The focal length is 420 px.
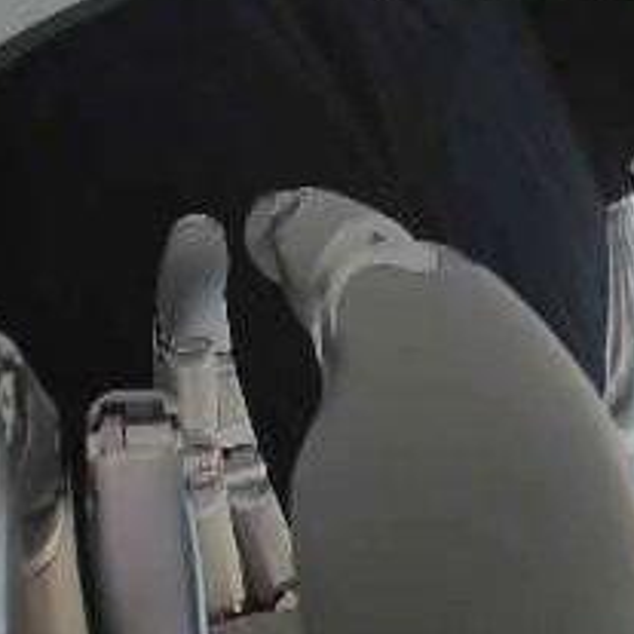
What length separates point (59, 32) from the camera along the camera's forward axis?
0.18 m

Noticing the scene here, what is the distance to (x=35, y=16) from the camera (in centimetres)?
15.6

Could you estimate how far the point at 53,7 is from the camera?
0.16 m

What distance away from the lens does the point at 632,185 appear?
7.755ft
